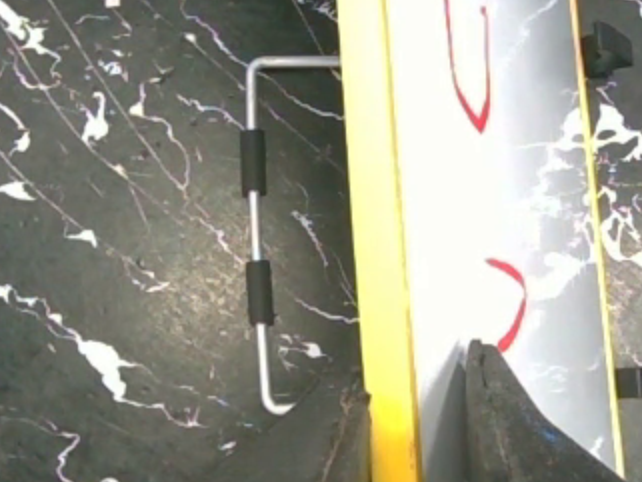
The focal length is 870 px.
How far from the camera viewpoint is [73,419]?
14.21 inches

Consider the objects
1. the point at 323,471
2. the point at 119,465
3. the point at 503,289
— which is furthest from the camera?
the point at 119,465

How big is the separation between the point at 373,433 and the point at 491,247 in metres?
0.068

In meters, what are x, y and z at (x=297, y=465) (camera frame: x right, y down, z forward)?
(-0.002, 0.024, 0.095)

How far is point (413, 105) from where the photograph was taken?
13.0 cm

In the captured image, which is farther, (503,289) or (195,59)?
(195,59)

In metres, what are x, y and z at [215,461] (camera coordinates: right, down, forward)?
(-0.042, 0.090, 0.361)

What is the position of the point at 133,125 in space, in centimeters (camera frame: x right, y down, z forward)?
(-7.8, -4.9, 37.9)

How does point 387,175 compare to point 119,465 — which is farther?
point 119,465

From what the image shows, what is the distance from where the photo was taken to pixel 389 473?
118mm

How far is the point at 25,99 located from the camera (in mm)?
378

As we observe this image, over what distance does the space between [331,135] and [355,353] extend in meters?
0.096

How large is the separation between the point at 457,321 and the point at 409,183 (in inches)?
1.20

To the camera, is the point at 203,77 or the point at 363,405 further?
the point at 203,77

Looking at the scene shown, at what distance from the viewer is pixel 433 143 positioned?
0.453 feet

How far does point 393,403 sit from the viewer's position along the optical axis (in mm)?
119

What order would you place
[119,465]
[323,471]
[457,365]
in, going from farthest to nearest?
[119,465]
[457,365]
[323,471]

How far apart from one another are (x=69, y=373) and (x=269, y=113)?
5.36 inches

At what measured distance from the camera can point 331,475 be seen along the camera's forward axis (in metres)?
0.093

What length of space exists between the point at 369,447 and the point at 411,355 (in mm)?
14

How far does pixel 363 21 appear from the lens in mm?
123

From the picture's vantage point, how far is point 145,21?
15.18 inches

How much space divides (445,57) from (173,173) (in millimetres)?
239
